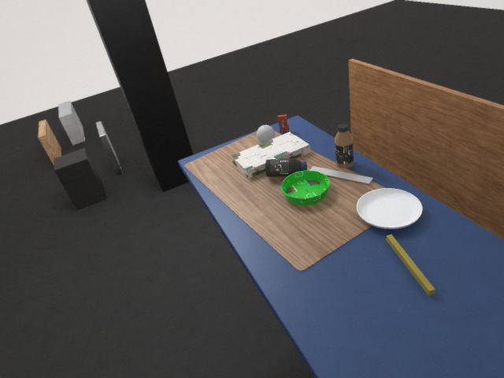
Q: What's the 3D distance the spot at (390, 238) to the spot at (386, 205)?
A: approx. 13.6 cm
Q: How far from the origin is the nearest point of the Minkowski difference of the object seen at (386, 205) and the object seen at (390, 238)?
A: approx. 1.7 cm
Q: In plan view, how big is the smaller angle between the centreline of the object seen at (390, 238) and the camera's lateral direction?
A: approx. 78 deg
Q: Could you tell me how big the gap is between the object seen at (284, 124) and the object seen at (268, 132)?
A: approx. 5.0 cm
